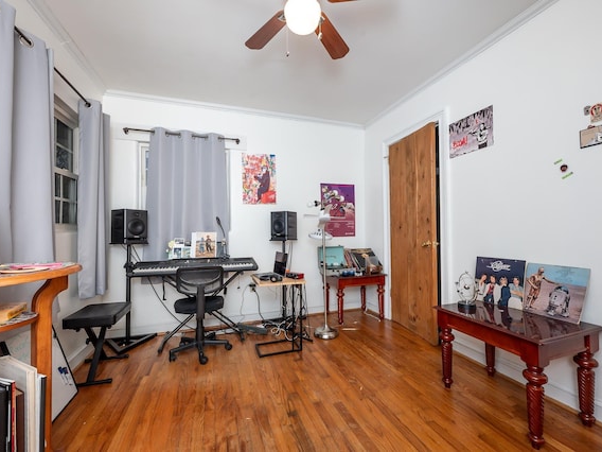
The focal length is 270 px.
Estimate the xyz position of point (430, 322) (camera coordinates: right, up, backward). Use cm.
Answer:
(129, -95, -265)

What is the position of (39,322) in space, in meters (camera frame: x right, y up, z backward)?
(-1.27, -0.47, -1.33)

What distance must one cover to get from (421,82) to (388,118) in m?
0.66

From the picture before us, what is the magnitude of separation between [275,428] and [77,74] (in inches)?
127

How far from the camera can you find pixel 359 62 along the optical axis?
244 cm

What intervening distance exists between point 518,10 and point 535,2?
0.30 feet

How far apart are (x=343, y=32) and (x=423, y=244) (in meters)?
2.05

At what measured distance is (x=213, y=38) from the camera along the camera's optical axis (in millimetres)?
2155

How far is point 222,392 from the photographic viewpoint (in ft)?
6.38

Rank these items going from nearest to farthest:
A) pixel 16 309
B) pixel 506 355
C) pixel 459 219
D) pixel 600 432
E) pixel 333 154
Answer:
1. pixel 16 309
2. pixel 600 432
3. pixel 506 355
4. pixel 459 219
5. pixel 333 154

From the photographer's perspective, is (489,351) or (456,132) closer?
(489,351)

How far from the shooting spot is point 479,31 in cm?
206

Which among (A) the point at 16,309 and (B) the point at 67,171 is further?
(B) the point at 67,171

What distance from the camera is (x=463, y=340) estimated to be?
2421mm

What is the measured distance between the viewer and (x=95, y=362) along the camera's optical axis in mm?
2100

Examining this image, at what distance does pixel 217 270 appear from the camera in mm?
2475

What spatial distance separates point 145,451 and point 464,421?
1795 mm

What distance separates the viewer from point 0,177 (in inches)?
53.9

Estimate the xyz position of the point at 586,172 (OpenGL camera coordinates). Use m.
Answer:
(1.75, 0.33, -1.62)

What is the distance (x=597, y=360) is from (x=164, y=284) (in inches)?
143

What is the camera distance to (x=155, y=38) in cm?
217

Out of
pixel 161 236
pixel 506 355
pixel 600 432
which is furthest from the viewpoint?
pixel 161 236
